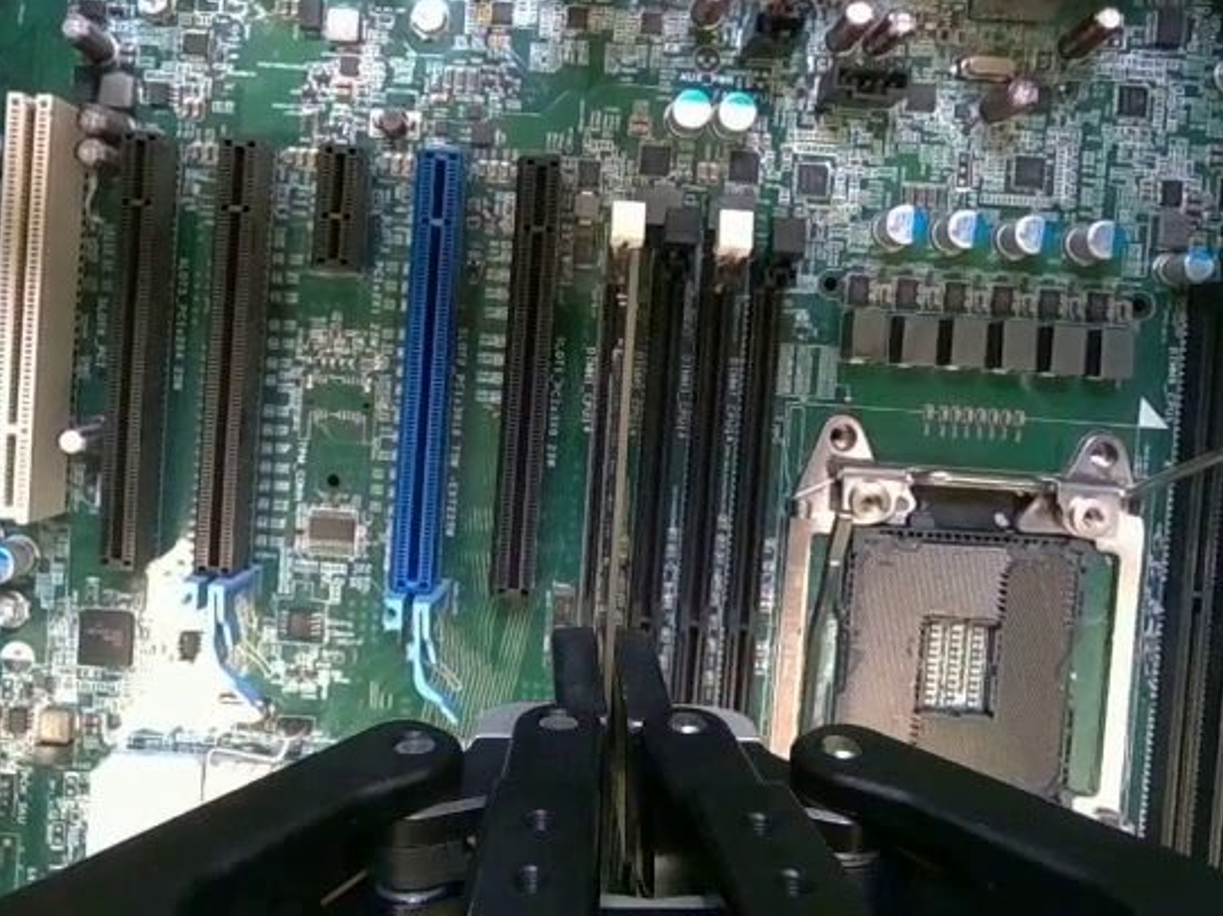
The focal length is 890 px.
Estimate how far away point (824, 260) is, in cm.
18.8
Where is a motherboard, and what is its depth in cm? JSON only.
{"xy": [490, 104], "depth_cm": 18.8}
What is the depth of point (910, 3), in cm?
18.6
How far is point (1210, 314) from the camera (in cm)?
18.4
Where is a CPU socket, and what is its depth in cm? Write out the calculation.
Pixel: (964, 621)
Opposite edges: (780, 602), (1135, 626)
Size in pixels = √((1135 - 780)² + (626 - 602)²) = 356 px
Actual size ≈ 7.7 cm
Distance = focal length × actual size / size in pixels = 890 × 7.7 / 356 = 19.2 cm
